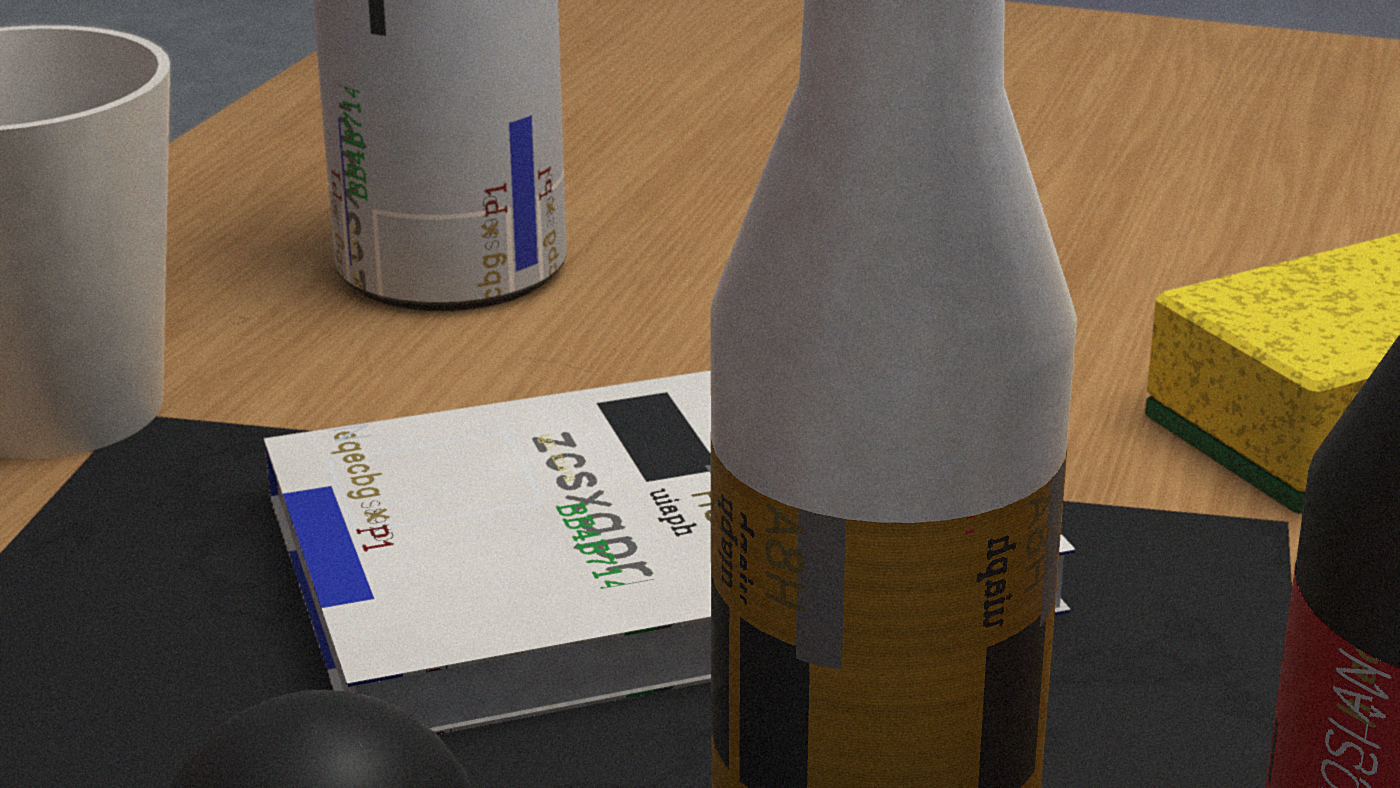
Input: What distance separates pixel column 523, row 34 from the camera (centimetres)? Answer in JSON.
Output: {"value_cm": 67.1}
Input: Would pixel column 494, row 12 be more than 50 cm from the camera in this shot? Answer in JSON.
Output: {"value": true}
Input: Depth to pixel column 919, row 47, please. Measure in centimetres. Answer in JSON.
Output: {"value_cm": 33.6}
Input: Please report the distance between the lens and pixel column 357, row 417. Measure in centimetres. Answer in JSON.
Output: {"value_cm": 63.9}
Input: At what distance from the camera does pixel column 458, row 144 appear (centimetres)? Answer in JSON.
Output: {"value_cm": 67.4}
Input: I'd like to know the distance between pixel column 523, row 34 and pixel column 357, row 417. Measure in centimetres. Answer in JSON.
Output: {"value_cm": 12.5}
